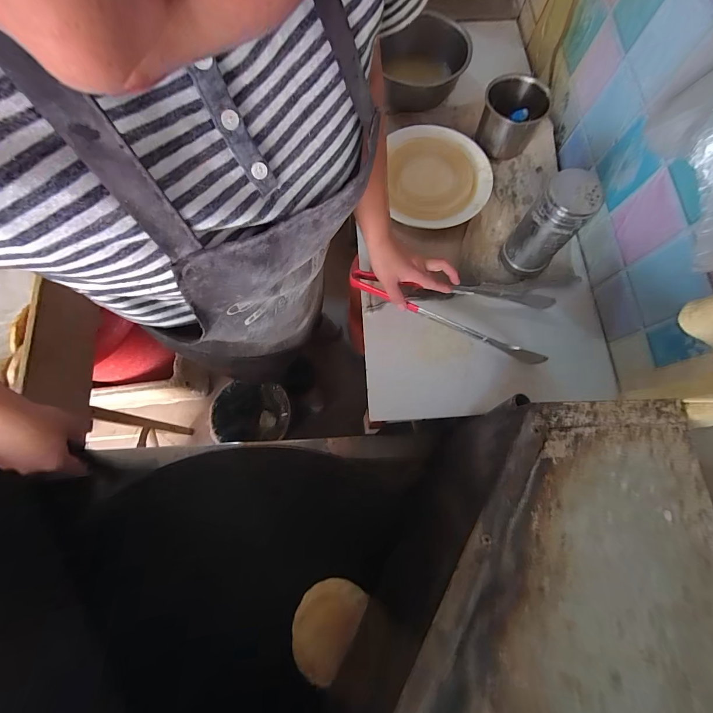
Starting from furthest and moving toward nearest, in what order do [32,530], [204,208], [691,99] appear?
[32,530]
[691,99]
[204,208]

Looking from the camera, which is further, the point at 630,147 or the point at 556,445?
the point at 630,147

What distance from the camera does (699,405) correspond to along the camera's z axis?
0.31 m

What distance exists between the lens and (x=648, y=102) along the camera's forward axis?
47.9 cm

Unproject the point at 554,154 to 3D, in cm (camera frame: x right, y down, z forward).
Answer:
(39.3, -40.1, 67.1)

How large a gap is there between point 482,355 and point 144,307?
0.50 metres

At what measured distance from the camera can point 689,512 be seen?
0.29 meters

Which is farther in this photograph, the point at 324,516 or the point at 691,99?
the point at 324,516

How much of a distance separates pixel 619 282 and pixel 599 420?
35.3 cm

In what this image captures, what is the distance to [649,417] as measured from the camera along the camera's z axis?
31.4 centimetres

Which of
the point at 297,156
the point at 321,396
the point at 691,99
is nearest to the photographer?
the point at 297,156

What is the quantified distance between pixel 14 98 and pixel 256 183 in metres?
0.12

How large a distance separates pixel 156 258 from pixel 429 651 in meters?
0.34

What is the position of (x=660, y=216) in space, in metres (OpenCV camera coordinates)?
(0.430, -0.197, 0.478)

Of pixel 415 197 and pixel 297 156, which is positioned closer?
pixel 297 156

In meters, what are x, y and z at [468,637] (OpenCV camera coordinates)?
(0.085, 0.214, 0.258)

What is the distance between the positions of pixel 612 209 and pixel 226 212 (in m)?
0.62

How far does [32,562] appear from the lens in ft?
1.59

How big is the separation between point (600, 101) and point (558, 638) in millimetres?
771

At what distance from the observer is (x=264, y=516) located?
67.6cm

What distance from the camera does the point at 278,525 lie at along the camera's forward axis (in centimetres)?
67.1

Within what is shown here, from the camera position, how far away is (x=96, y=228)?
181mm

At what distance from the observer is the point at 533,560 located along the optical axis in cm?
27.5
